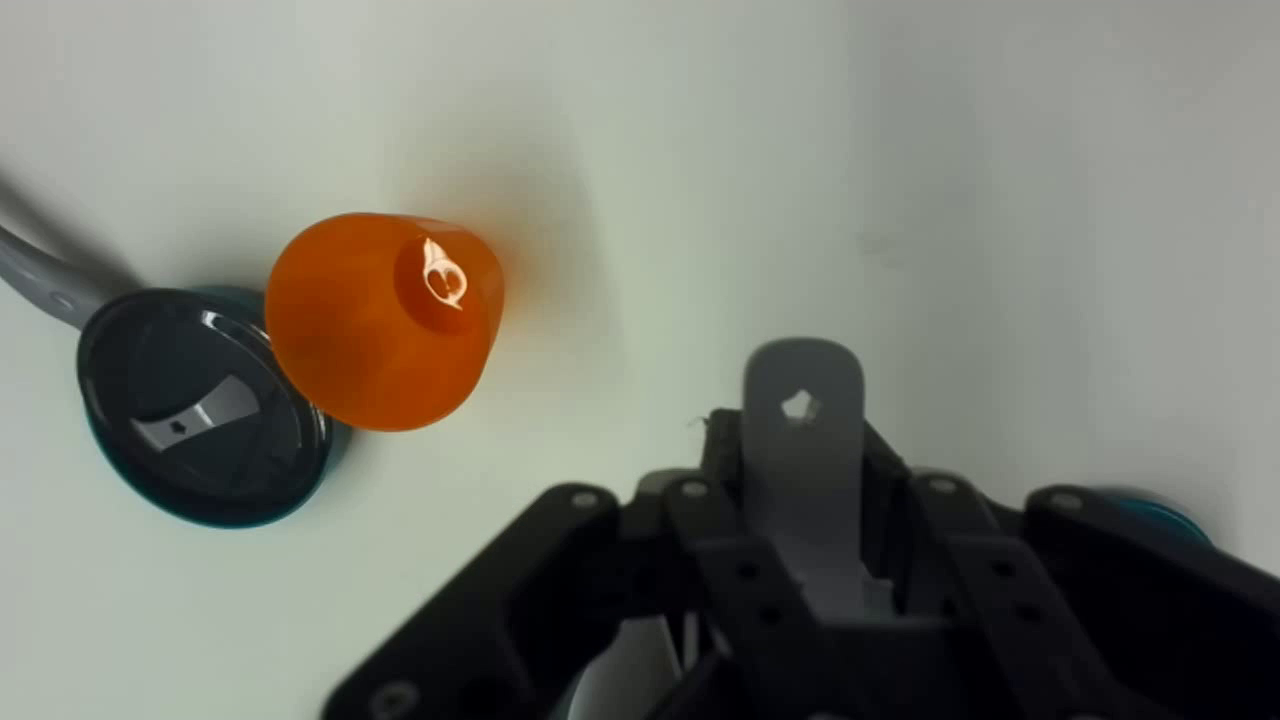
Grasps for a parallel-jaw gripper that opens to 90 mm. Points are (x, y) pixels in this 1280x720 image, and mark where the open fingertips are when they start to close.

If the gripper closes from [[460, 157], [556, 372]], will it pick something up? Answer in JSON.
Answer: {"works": false, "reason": "slips"}

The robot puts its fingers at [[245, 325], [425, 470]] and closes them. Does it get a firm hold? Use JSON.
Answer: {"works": false, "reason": "slips"}

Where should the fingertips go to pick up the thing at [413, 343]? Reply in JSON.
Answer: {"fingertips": [[376, 199], [490, 380]]}

